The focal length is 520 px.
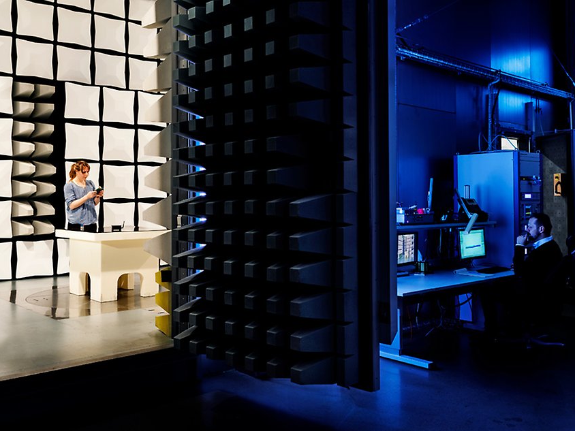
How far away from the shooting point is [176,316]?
2.97 meters

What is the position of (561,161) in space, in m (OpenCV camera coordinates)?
(4.23, -0.83, 8.18)

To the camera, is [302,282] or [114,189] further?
[114,189]

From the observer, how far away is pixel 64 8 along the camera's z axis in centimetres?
732

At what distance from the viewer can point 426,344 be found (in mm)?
5173

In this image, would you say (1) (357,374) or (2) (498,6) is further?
(2) (498,6)

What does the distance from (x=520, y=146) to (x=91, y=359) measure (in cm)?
700

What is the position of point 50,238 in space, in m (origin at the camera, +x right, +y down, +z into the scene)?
(-3.35, 0.33, 7.36)

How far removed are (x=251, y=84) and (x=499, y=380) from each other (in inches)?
123

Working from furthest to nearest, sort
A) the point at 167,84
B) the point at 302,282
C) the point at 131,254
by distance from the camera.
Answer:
the point at 131,254 > the point at 167,84 > the point at 302,282

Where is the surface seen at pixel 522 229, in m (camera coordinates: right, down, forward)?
(2.71, 0.16, 6.08)

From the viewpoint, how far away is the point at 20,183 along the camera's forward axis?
712 centimetres

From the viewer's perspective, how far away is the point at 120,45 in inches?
315

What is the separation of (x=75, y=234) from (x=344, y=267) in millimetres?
4491

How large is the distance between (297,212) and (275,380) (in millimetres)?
2156

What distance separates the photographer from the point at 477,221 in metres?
5.92

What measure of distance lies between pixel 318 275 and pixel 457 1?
538 centimetres

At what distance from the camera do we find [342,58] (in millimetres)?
2296

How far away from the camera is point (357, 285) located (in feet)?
7.74

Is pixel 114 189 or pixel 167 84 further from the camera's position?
pixel 114 189

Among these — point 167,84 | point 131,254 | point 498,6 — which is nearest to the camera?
point 167,84

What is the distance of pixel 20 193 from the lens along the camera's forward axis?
7120mm

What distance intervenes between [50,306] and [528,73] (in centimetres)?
732
